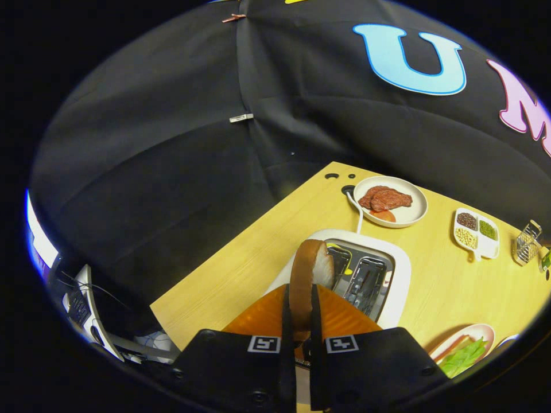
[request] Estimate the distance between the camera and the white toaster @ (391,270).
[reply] 14.5 centimeters
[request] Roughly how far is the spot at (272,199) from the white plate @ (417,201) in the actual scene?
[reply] 69.8 centimeters
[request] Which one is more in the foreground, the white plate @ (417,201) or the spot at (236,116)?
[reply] the white plate @ (417,201)
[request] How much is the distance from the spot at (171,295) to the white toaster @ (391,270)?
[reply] 41.5 centimeters
